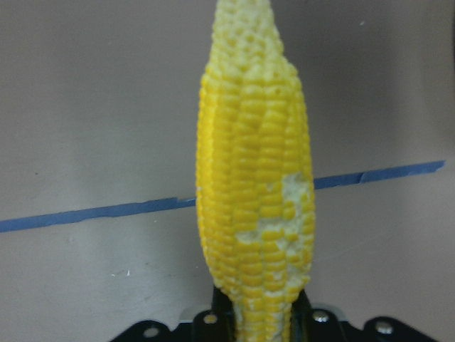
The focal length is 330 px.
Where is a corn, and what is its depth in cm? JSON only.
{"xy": [254, 178], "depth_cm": 11.6}
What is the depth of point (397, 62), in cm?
28.6
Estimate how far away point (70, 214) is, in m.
0.28
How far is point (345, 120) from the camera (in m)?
0.29
